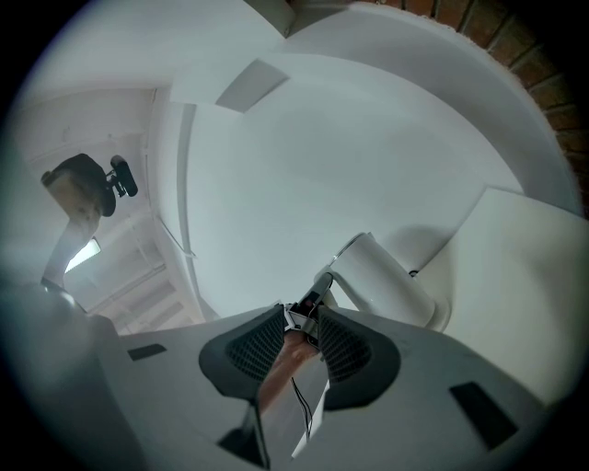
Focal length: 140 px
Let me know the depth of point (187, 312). 322.1 cm
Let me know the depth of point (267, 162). 47.1 cm
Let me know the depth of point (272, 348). 8.9 cm
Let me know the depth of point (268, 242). 61.7 cm
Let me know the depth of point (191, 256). 111.9 cm
